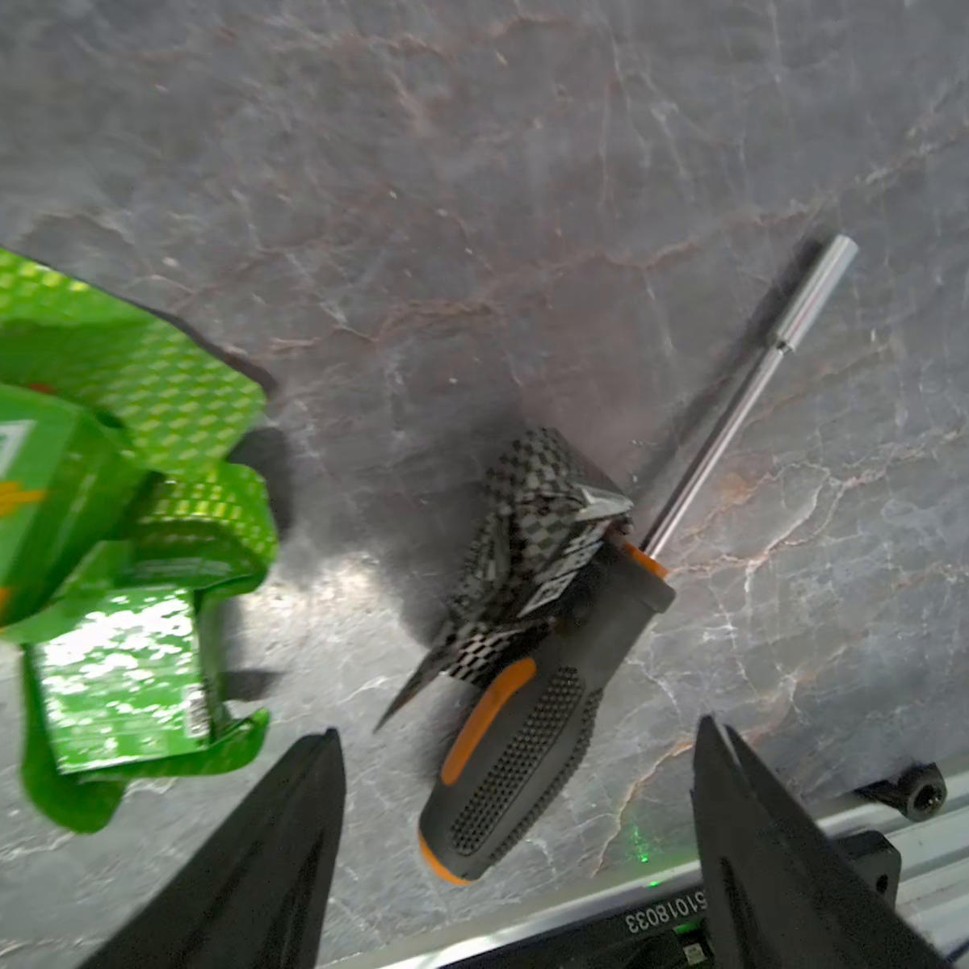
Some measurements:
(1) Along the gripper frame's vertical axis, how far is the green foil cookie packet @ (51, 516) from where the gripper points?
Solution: up 3.6 cm
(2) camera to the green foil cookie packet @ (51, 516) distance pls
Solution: about 10.0 cm
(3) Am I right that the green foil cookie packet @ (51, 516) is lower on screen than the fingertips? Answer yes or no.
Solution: no
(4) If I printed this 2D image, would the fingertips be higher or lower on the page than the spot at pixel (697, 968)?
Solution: higher
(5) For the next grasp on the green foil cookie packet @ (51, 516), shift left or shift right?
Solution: left
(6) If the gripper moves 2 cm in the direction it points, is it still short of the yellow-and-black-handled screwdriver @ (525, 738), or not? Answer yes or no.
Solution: yes
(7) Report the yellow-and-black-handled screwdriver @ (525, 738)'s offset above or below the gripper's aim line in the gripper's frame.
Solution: down 3.3 cm
